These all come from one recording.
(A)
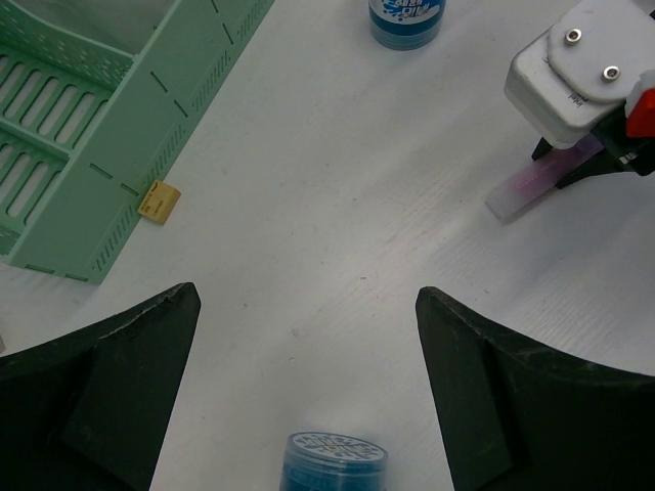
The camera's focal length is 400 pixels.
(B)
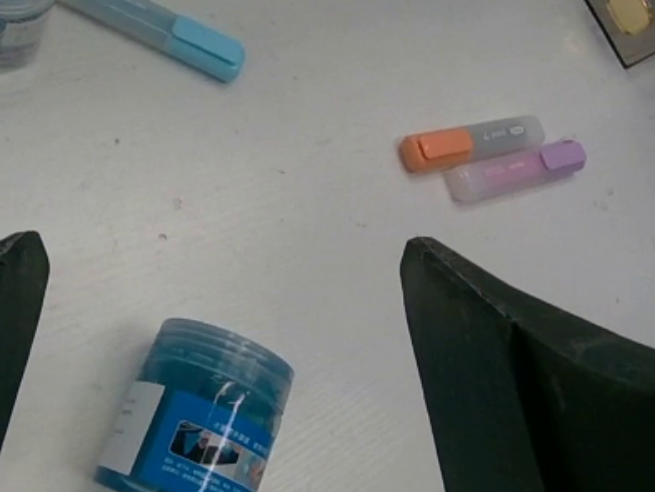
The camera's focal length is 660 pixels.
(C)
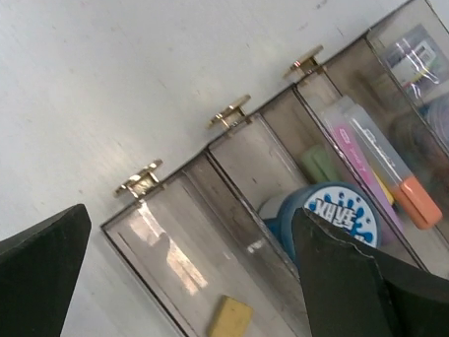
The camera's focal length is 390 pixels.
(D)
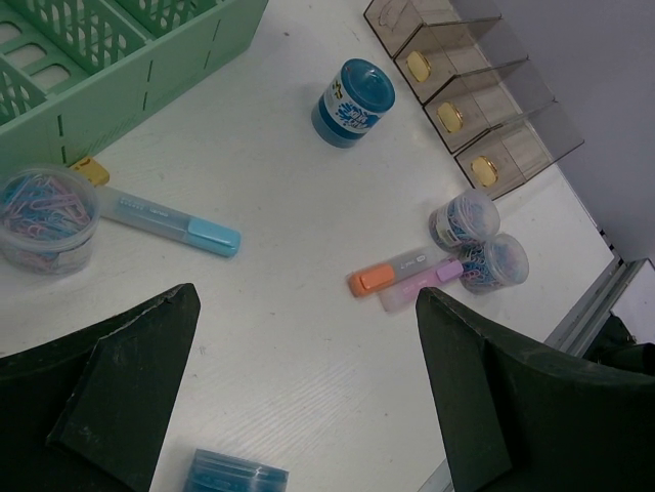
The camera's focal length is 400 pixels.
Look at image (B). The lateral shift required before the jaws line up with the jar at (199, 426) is 12 millimeters left.
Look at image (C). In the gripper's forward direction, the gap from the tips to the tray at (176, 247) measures 58 millimeters.
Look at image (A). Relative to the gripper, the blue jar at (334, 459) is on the right.
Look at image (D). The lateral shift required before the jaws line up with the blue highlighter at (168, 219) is 115 millimeters left.
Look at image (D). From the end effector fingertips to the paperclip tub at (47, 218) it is 202 millimeters.
